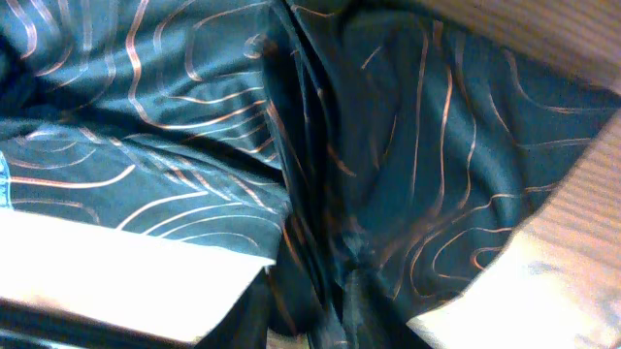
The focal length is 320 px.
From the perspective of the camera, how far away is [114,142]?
0.169 m

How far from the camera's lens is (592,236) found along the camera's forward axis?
200 millimetres

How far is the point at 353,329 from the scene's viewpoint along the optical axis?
62mm

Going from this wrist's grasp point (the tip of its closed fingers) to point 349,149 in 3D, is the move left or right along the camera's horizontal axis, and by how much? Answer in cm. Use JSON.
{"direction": "right", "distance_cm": 2.2}

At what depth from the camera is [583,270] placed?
0.708ft

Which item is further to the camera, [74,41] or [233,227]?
[233,227]

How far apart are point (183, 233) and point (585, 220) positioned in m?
0.256

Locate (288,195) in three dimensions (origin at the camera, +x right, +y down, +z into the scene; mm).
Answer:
(-11, 12, 176)

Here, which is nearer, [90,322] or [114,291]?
[114,291]

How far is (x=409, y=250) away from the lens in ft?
0.668

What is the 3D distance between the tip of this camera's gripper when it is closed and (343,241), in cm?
10.0

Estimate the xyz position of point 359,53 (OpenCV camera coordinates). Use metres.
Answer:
(0.024, -0.055, 0.144)

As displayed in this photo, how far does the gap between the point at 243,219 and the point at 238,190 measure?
0.025 metres

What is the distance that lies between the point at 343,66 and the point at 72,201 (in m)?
0.185

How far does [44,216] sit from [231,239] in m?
0.124

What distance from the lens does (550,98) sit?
153 millimetres

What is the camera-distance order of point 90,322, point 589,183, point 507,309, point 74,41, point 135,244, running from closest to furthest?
point 74,41, point 589,183, point 135,244, point 507,309, point 90,322

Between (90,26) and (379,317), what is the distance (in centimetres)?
16.7

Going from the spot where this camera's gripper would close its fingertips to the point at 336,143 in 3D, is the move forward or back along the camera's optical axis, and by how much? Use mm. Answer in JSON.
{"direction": "forward", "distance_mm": 68}

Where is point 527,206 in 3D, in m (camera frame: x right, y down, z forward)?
(0.131, 0.020, 0.186)

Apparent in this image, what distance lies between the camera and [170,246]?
0.215 m

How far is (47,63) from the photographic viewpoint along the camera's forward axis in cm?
14.9

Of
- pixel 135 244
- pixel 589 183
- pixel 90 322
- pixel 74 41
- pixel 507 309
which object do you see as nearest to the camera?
pixel 74 41

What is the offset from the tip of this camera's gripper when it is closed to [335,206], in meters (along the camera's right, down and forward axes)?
(0.016, -0.015, 0.086)

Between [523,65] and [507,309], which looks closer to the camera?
[523,65]

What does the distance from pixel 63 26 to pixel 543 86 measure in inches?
8.90

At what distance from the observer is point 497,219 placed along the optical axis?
19.0cm
